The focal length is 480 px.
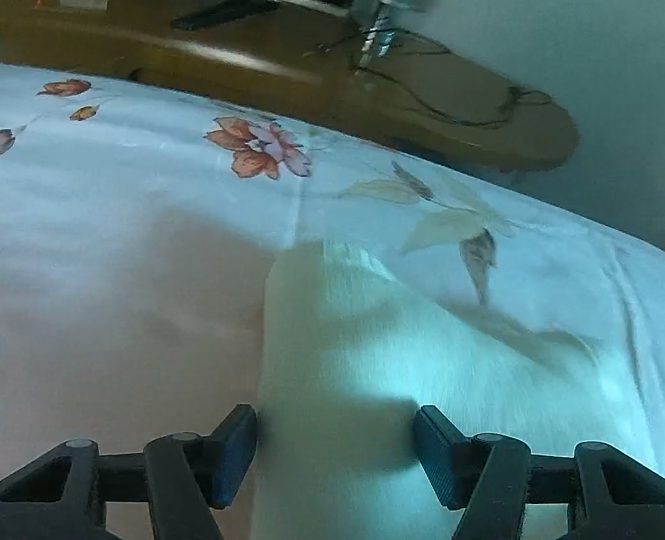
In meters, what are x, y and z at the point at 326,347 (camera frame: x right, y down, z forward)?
(-0.002, 0.025, 0.152)

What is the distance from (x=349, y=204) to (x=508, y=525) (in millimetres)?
235

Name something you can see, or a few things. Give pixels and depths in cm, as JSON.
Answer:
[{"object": "floral bedsheet", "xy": [37, 269], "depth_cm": 18.5}, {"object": "small cream-white garment", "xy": [377, 365], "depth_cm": 15.1}, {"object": "wooden TV bench", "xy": [223, 57], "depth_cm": 58.1}]

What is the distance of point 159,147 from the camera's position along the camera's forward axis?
0.268 m

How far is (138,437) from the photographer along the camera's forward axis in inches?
6.08

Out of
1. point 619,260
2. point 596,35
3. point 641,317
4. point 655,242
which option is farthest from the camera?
point 655,242

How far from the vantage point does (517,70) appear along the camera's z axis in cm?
92.4

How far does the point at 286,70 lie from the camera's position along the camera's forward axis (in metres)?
0.600

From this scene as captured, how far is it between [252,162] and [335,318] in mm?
155

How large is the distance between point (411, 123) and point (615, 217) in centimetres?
84.5

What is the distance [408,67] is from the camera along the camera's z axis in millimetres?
764

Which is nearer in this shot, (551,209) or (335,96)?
(551,209)

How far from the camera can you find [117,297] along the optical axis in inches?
7.51

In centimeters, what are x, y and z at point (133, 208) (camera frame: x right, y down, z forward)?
(-10.1, -3.2, 22.9)

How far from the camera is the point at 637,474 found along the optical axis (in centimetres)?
7.5

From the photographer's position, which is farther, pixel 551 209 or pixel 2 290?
pixel 551 209

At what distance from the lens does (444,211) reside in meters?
0.312

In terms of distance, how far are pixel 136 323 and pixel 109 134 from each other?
0.141 m
